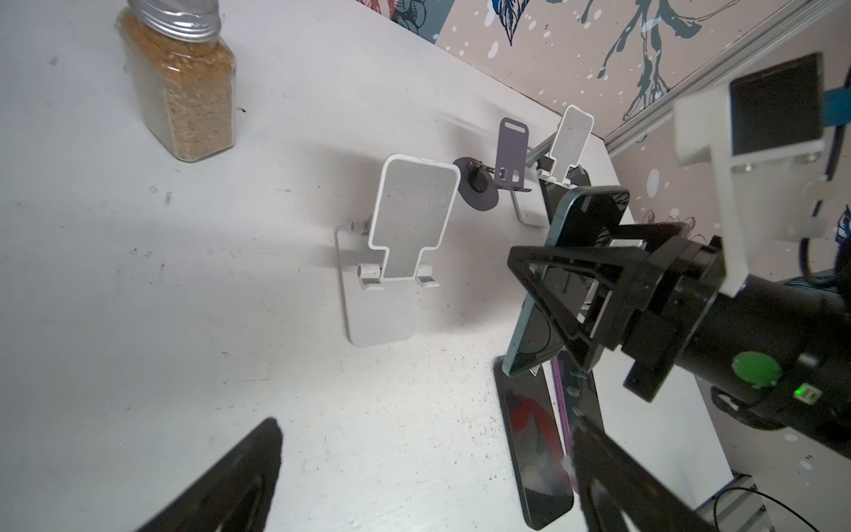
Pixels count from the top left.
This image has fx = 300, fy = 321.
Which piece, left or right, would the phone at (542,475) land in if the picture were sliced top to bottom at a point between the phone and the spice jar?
right
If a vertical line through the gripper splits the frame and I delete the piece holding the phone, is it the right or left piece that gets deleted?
right
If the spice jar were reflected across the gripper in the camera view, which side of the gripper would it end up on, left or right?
right
